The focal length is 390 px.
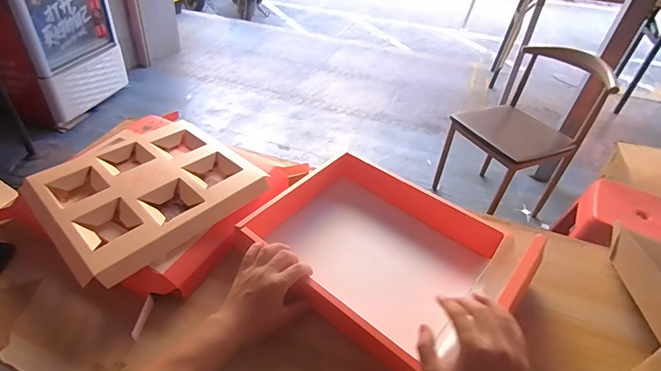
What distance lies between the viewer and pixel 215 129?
2.425m

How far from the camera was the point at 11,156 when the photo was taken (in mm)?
1878

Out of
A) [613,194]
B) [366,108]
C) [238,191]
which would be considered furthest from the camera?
[366,108]

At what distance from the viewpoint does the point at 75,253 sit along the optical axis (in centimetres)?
55.2

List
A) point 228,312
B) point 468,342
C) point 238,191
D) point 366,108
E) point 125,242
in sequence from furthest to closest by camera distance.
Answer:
point 366,108 → point 238,191 → point 125,242 → point 228,312 → point 468,342

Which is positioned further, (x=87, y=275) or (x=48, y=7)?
(x=48, y=7)

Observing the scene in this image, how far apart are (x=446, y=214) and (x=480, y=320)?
33.1 cm

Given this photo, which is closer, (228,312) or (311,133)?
(228,312)

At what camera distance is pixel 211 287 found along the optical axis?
0.638 m

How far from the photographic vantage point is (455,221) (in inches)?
29.34

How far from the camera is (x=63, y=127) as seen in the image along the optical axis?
7.196 ft

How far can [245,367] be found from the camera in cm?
51.8

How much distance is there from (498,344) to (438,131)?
2418 mm

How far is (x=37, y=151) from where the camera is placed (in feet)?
6.496

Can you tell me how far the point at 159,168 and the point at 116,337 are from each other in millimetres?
317

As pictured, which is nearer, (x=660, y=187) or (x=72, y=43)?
(x=660, y=187)

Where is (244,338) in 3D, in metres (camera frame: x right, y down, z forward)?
(-0.121, 0.212, 0.519)

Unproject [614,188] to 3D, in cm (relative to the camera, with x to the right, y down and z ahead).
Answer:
(101.8, 1.5, 153.0)

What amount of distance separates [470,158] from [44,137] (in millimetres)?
2487

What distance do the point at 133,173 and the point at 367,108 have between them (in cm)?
233.7

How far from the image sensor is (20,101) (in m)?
2.029

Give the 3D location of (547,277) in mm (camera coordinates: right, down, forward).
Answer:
(426, 185, 820)

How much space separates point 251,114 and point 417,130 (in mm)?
1128
